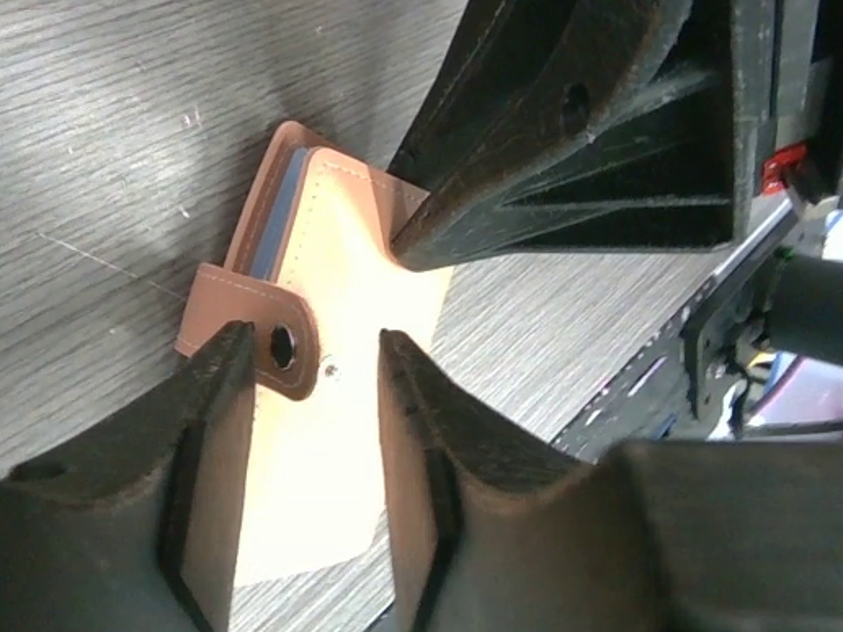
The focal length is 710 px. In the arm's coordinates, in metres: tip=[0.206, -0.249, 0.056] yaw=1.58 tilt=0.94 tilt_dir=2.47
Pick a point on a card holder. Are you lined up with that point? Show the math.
Card holder: pixel (342, 293)
Going straight down, the gripper lands at: (308, 335)
Error right in the picture ≈ 0.023 m
Error up in the picture ≈ 0.003 m
Picture right, in the arm's axes = (cos(yaw), sin(yaw)) = (cos(1.58), sin(1.58)) = (-0.009, 1.000)
Picture up, in the arm's axes = (-sin(yaw), cos(yaw)) = (-1.000, -0.009)
Move = error right · picture right + error up · picture up = 0.023 · (-0.009, 1.000) + 0.003 · (-1.000, -0.009) = (-0.003, 0.023) m
New position = tip + move = (0.206, -0.249) + (-0.003, 0.023) = (0.203, -0.226) m
Distance to move = √((-0.003)² + 0.023²) = 0.023 m
Lined up (within 0.02 m)? 0.023 ≥ 0.02, so no
